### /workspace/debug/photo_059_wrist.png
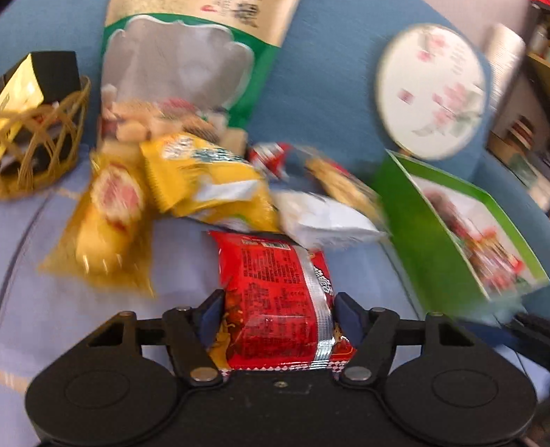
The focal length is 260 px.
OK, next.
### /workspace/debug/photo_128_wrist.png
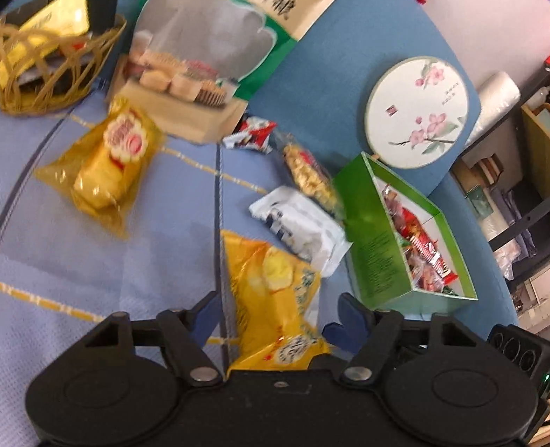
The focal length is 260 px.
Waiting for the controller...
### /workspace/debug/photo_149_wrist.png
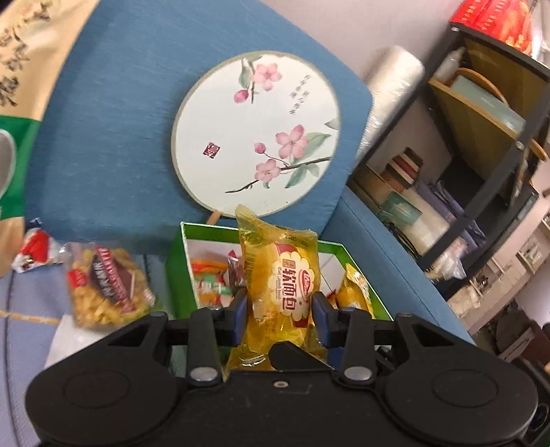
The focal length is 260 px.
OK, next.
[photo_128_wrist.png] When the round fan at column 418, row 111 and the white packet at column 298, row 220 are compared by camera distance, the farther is the round fan.
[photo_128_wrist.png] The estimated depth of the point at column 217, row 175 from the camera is 23.9 centimetres.
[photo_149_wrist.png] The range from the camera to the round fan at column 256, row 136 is 26.7 centimetres.
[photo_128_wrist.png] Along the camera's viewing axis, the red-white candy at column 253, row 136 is 27.1 centimetres out.
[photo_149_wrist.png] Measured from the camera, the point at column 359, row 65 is 40.6 centimetres away.
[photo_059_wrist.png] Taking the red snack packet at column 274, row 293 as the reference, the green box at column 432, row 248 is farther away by 7.7 centimetres.
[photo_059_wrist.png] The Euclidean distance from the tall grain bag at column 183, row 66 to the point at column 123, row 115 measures 6.0 centimetres.
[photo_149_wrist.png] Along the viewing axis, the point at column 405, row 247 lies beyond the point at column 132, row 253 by 33.2 centimetres.
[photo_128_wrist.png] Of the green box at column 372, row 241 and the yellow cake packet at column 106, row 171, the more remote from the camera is the green box.
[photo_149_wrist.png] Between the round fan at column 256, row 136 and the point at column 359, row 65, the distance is 30.4 centimetres.
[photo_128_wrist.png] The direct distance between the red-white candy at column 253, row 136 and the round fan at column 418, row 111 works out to 25.3 centimetres.
